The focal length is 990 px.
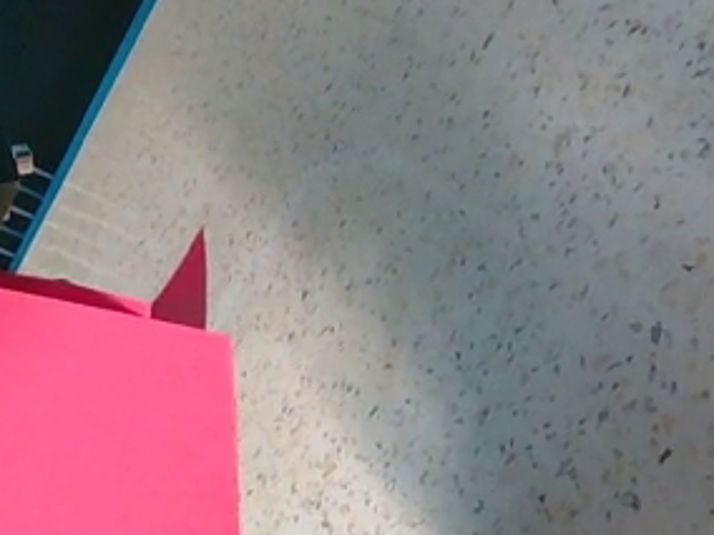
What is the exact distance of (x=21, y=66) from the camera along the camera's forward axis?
72.1cm

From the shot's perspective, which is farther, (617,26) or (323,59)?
(323,59)

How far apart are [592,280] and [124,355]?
176 millimetres

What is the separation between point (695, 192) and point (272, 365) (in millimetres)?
169

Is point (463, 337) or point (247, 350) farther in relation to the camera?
point (247, 350)

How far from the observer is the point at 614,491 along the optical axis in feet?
0.728

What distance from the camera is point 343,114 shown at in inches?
15.53

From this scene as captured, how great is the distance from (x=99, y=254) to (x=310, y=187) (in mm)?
224

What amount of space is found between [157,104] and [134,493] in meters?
0.516

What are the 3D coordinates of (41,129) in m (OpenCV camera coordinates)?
(-0.241, -0.107, 0.742)

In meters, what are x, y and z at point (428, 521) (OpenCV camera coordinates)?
(0.019, 0.068, 0.263)

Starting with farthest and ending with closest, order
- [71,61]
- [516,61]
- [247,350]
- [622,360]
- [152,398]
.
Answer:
[71,61] → [247,350] → [516,61] → [622,360] → [152,398]

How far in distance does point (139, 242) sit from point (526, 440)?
32.5 cm

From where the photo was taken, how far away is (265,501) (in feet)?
1.078

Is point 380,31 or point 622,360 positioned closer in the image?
point 622,360

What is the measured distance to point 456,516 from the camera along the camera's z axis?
0.840 feet

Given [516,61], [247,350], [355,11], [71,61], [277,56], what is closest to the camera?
[516,61]

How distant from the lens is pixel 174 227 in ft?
1.616

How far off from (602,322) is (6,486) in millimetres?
160

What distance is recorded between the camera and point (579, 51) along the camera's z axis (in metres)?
0.295

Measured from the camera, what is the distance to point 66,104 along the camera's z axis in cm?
74.2

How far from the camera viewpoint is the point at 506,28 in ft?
1.077

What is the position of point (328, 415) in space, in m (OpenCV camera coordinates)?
(-0.010, 0.048, 0.319)
